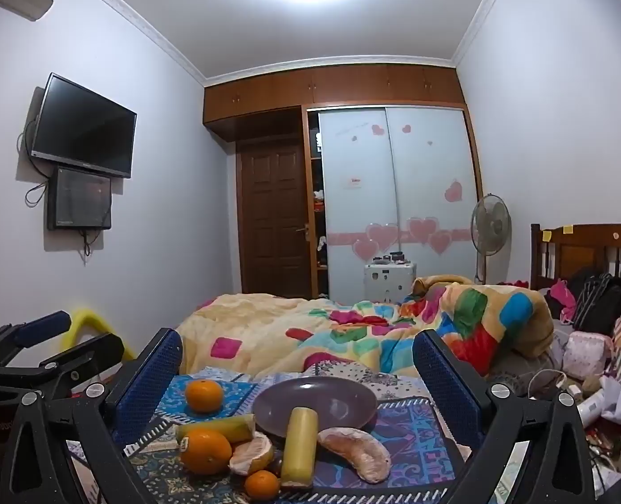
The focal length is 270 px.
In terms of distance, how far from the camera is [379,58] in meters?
2.069

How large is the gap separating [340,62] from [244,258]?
7.559 ft

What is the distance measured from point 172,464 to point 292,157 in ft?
9.721

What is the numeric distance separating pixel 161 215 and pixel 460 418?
208.2cm

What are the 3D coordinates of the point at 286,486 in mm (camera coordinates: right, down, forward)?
(-20, 241, 205)

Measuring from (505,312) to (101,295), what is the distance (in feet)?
5.734

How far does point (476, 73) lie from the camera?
1642mm

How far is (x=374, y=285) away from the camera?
6.222 ft

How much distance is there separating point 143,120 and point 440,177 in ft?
7.756

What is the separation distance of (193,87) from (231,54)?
0.495 meters

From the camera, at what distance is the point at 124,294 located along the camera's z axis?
53.75 inches

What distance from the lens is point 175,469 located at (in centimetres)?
22.6

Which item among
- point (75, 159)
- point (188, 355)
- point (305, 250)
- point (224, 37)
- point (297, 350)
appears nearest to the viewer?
point (297, 350)

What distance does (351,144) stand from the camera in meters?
2.238

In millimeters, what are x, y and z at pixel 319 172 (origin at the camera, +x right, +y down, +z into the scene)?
(82, -697, 2346)

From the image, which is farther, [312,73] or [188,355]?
[312,73]

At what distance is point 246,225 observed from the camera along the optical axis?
301.7 cm

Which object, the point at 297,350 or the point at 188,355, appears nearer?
the point at 297,350

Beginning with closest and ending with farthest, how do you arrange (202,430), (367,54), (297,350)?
(202,430)
(297,350)
(367,54)

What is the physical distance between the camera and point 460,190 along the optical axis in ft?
6.867

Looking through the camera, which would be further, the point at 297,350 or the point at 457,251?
the point at 457,251

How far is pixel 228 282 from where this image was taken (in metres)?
2.950

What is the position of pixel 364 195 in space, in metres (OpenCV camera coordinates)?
(0.456, -0.476, 2.245)
